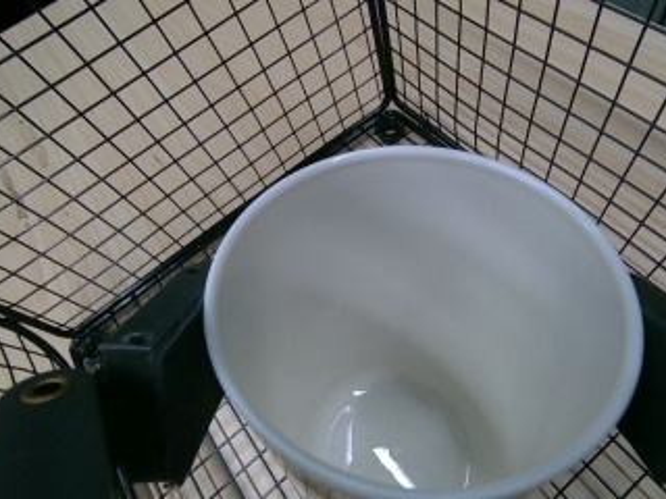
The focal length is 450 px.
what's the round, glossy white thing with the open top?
it's a white cup, seen from above.
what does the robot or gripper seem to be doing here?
handling a cup in a wire basket
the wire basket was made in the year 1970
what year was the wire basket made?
the wire basket was made in 1970.
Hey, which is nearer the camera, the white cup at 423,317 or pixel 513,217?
pixel 513,217
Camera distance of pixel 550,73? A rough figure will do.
0.23 m
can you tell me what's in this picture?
a white cup sits between dark gripper fingers inside a black wire mesh basket, with a pale wood-like surface behind the mesh.
